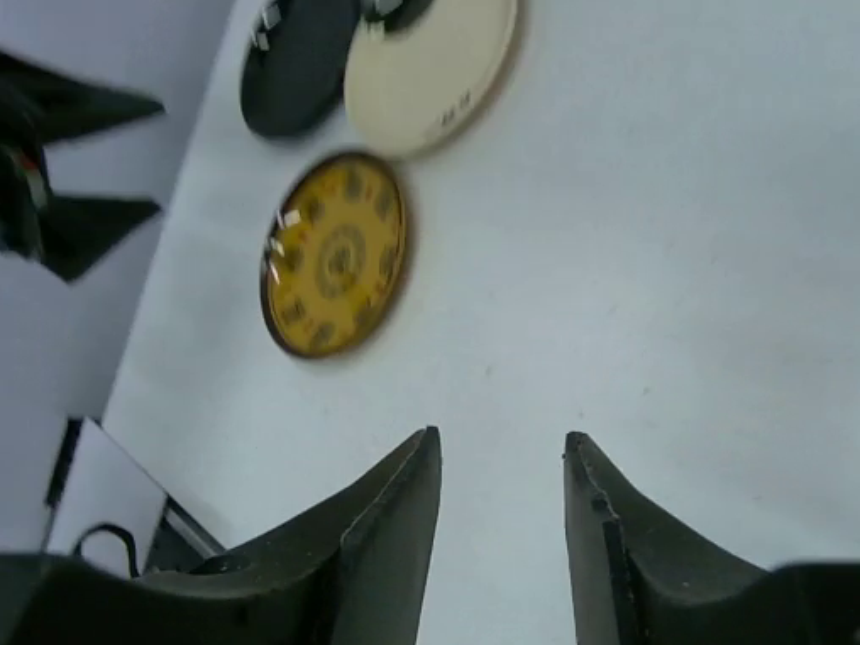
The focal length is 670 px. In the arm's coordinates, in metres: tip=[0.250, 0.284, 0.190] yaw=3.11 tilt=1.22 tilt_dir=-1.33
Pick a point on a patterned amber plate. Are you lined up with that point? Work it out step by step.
Patterned amber plate: at (337, 237)
Where the gripper would land if lowered vertically: (750, 493)
Gap right in the picture ~ -0.279 m
Gap up in the picture ~ 0.188 m
Picture right, in the arm's axes = (cos(yaw), sin(yaw)) = (cos(3.11), sin(3.11)) = (-1.000, 0.032)
Picture up, in the arm's axes = (-sin(yaw), cos(yaw)) = (-0.032, -1.000)
Move = gap right * picture right + gap up * picture up = -0.279 * (-1.000, 0.032) + 0.188 * (-0.032, -1.000) = (0.273, -0.197) m
Goal = tip + move = (0.250, 0.284) + (0.273, -0.197) = (0.523, 0.087) m
Distance to move = sqrt(0.273**2 + (-0.197)**2) = 0.337 m
Lined up (within 0.02 m)? 0.337 >= 0.02, so no
